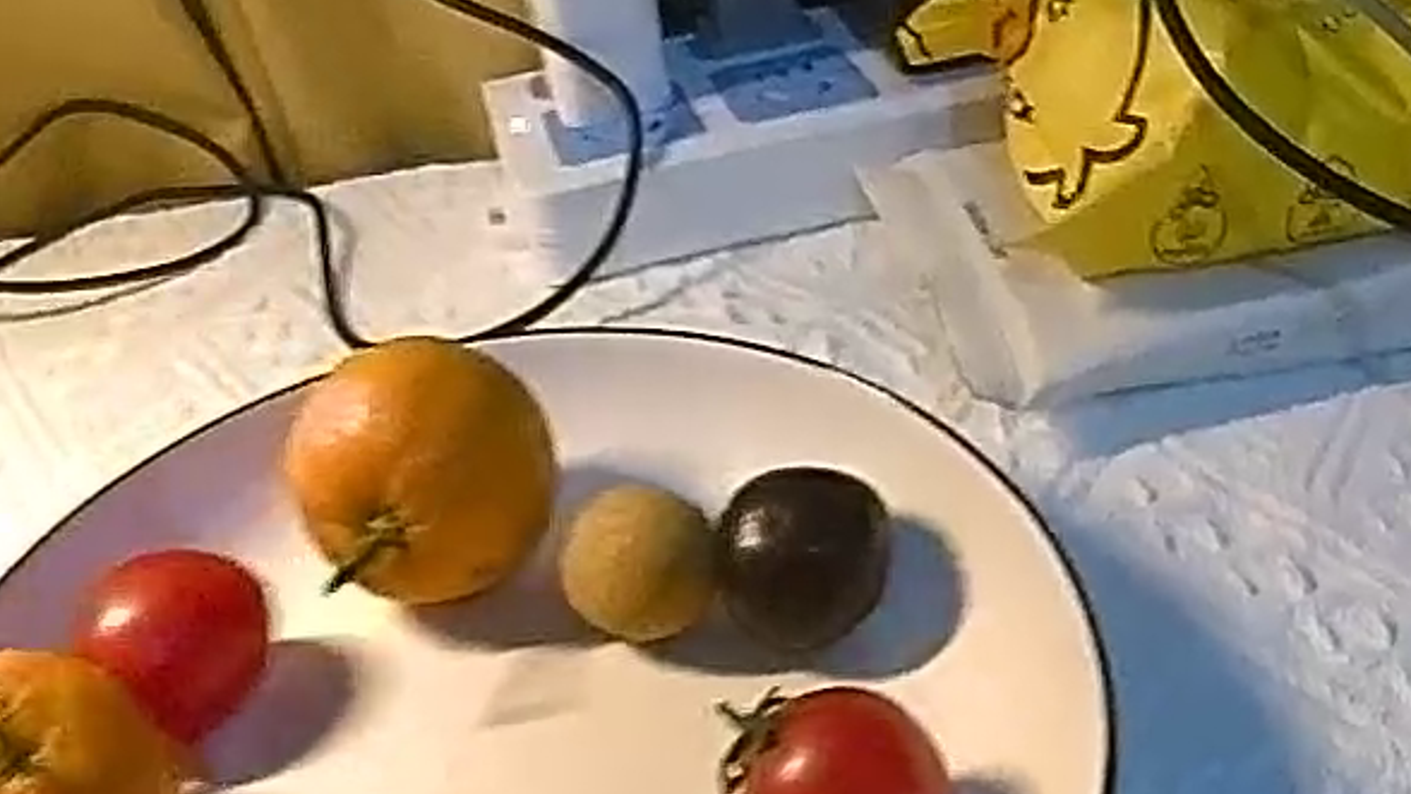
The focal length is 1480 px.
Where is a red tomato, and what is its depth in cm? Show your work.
Pixel: (178, 636)
Endpoints: (118, 566), (250, 695)
Size in the image = √((250 − 118)² + (695 − 566)²) = 185 px
Physical size ≈ 2.9 cm
Depth = focal length × physical size ÷ size in the image = 1480 × 2.9 ÷ 185 = 23.2 cm
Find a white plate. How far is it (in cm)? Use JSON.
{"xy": [1030, 651], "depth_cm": 19.4}
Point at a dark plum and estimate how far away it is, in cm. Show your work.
Pixel: (802, 560)
Endpoints: (803, 466), (803, 658)
Size in the image = 658 − 466 = 192 px
Physical size ≈ 2.9 cm
Depth = focal length × physical size ÷ size in the image = 1480 × 2.9 ÷ 192 = 22.4 cm
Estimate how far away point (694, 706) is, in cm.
22.1
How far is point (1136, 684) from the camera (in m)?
0.21
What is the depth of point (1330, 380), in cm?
25.2
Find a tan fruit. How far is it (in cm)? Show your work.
Pixel: (634, 560)
Endpoints: (637, 483), (637, 646)
Size in the image = 646 − 483 = 163 px
Physical size ≈ 2.5 cm
Depth = focal length × physical size ÷ size in the image = 1480 × 2.5 ÷ 163 = 22.7 cm
